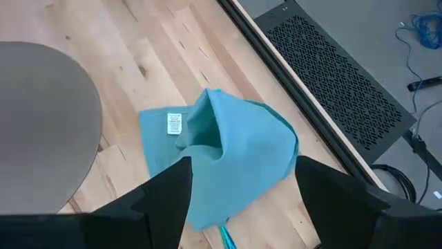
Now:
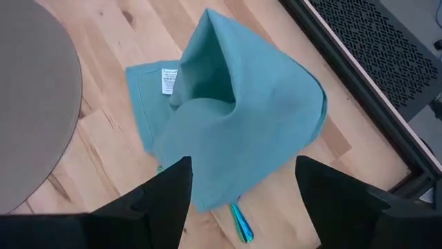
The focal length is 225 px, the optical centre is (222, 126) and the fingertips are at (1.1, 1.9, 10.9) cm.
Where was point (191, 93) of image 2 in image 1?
[193, 141]
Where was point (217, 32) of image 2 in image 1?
[213, 105]
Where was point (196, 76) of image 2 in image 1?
[197, 129]
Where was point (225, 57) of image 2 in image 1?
[217, 121]
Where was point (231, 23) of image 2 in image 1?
[221, 96]
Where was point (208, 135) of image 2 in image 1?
[204, 173]
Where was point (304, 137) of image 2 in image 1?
[279, 172]
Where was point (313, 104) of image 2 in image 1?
[287, 146]
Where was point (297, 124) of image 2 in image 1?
[272, 162]
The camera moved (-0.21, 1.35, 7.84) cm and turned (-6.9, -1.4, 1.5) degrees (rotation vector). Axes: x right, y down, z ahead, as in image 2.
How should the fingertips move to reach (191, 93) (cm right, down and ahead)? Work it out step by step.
Same point in image 1: (193, 141)
Lens distortion: small
With the camera's turn undone = (193, 141) rotated by (6.9, 1.4, -1.5) degrees = (199, 115)
Disparity in y = 115 - 93 = 22 px
Pixels from centre = 115 - 126 = -11 px
Depth = (focal length × move down - pixels from centre × move ahead) / disparity = (225 × 1.35 - (-11) × 7.84) / 22 = (303.75 - (-86.24)) / 22 = 389.99 / 22 = 17.7 cm
Right of the camera = (x - centre x) × depth / focal length = (191 - 222) × 17.7 / 225 = -2.4 cm
Down from the camera = (y - centre y) × depth / focal length = (93 - 126) × 17.7 / 225 = -2.6 cm
From the fingertips = (right, down, depth) - fingertips = (-2.4, -2.6, 17.7) - (1.1, 1.9, 10.9) = (-3.5, -4.5, 6.8) cm
Between the fingers? no
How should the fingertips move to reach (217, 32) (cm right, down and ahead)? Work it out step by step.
Same point in image 1: (213, 105)
Lens distortion: small
With the camera's turn undone = (213, 105) rotated by (6.9, 1.4, -1.5) degrees = (217, 77)
Disparity in y = 77 - 32 = 45 px
Pixels from centre = 77 - 126 = -49 px
Depth = (focal length × move down - pixels from centre × move ahead) / disparity = (225 × 1.35 - (-49) × 7.84) / 45 = (303.75 - (-384.16)) / 45 = 687.91 / 45 = 15.3 cm
Right of the camera = (x - centre x) × depth / focal length = (217 - 222) × 15.3 / 225 = -0.3 cm
Down from the camera = (y - centre y) × depth / focal length = (32 - 126) × 15.3 / 225 = -6.4 cm
From the fingertips = (right, down, depth) - fingertips = (-0.3, -6.4, 15.3) - (1.1, 1.9, 10.9) = (-1.4, -8.3, 4.4) cm
Between the fingers? no
